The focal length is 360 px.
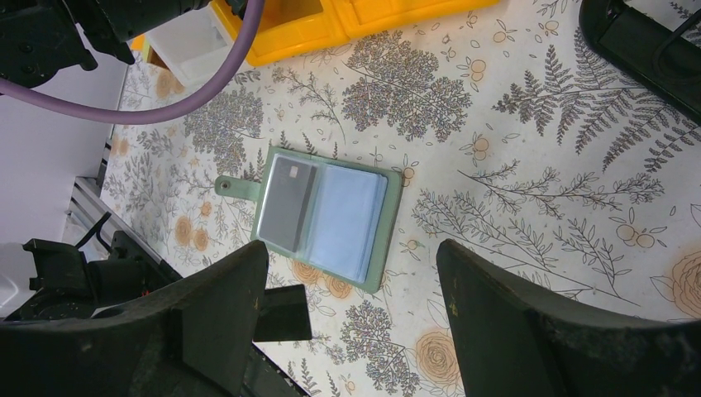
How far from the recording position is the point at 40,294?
381mm

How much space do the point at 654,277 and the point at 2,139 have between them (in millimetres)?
841

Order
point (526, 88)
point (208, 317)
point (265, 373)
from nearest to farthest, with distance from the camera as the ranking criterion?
point (208, 317), point (526, 88), point (265, 373)

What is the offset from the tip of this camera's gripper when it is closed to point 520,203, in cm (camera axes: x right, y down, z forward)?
(11.7, -1.8, 9.9)

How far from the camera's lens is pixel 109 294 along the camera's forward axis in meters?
0.45

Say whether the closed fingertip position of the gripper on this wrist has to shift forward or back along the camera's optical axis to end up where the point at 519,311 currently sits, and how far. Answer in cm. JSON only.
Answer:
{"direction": "back", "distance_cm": 7.3}

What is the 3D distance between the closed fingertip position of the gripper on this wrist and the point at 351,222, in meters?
0.16

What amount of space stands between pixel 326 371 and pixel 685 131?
32.0cm

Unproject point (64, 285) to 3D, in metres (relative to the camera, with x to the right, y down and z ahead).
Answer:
(-0.326, 0.094, 0.399)

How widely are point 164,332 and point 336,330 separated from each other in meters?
0.28

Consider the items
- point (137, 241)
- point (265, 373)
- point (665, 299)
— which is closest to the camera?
point (665, 299)

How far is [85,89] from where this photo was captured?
63.0 cm

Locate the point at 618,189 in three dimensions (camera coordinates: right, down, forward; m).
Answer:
(0.163, -0.008, 0.218)

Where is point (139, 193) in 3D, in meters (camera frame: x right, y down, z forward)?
(-0.326, -0.014, 0.539)

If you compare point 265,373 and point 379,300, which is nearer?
point 379,300

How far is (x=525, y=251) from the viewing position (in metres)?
0.24

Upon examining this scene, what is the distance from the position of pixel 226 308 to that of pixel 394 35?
0.920 ft

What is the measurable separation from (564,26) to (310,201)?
23.9cm

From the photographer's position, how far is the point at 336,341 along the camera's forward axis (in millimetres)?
328

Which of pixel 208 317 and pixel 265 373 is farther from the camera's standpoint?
pixel 265 373

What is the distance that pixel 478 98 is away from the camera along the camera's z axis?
267mm

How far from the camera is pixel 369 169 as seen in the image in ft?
1.02

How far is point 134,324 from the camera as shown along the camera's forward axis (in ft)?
0.21

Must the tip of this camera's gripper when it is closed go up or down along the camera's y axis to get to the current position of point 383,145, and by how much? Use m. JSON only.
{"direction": "up", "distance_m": 0.067}

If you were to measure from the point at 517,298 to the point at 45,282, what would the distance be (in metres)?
0.49

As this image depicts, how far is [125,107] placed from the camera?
0.58 meters
